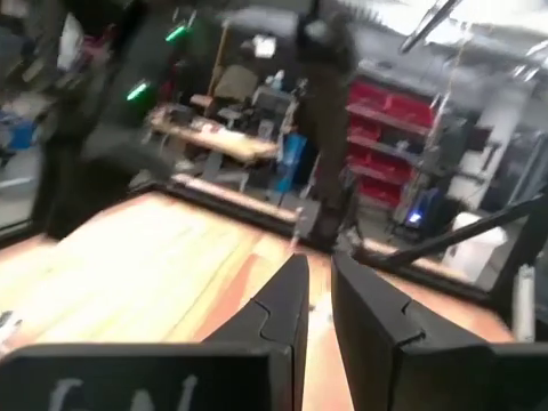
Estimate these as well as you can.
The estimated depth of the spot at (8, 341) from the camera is 31.0 cm.
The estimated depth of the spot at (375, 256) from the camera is 73.2 cm.
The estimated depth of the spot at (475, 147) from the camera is 371.8 cm.
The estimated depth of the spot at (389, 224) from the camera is 371.8 cm.
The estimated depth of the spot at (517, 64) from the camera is 380.3 cm.
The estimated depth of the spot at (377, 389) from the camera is 6.8 cm.
